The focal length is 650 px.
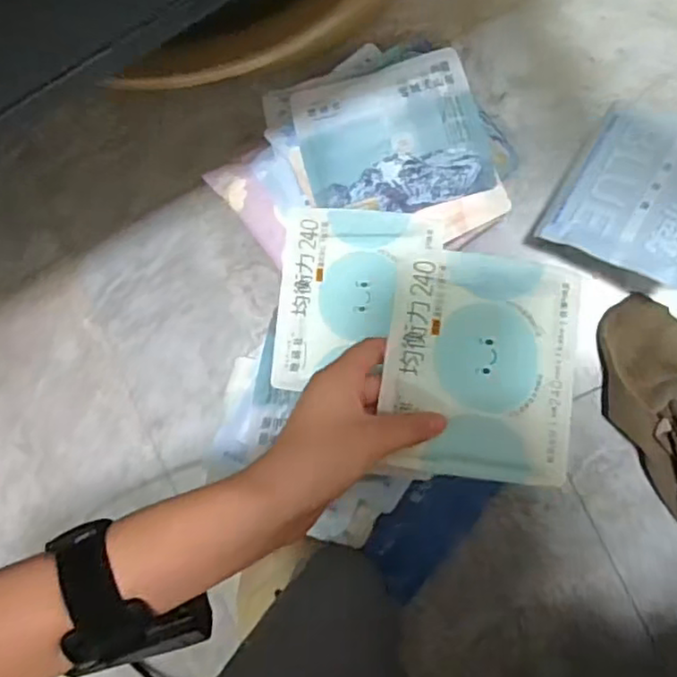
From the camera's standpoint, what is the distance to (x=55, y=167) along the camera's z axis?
58.8cm

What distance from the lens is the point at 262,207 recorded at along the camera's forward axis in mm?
495

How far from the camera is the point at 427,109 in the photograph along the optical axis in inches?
17.84

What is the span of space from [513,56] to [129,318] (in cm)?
38.6

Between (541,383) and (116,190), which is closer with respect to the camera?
(541,383)

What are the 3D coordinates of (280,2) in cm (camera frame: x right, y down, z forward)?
(-3.2, -18.4, 34.0)

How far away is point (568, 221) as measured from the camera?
0.41 metres

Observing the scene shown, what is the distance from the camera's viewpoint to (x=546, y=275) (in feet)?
1.27

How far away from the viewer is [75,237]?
0.59m

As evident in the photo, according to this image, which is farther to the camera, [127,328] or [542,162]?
[127,328]

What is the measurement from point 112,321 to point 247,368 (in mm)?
148

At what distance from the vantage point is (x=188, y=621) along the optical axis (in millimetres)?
355

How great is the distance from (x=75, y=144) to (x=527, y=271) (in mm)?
420

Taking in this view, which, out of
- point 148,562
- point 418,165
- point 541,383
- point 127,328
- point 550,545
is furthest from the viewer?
point 127,328

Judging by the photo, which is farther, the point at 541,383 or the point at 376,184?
the point at 376,184

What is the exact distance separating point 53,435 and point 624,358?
48.0cm

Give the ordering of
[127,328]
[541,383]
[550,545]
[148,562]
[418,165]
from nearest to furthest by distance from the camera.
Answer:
[148,562] < [541,383] < [418,165] < [550,545] < [127,328]

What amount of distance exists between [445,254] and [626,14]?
257 mm

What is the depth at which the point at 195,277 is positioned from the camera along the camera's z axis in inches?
22.04

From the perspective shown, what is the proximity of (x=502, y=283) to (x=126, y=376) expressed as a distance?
344 millimetres

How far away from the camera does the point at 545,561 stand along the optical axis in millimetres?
501

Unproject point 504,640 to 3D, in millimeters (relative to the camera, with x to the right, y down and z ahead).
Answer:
(129, 228, 507)

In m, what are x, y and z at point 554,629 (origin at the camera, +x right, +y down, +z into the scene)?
(0.165, 0.217, 0.496)
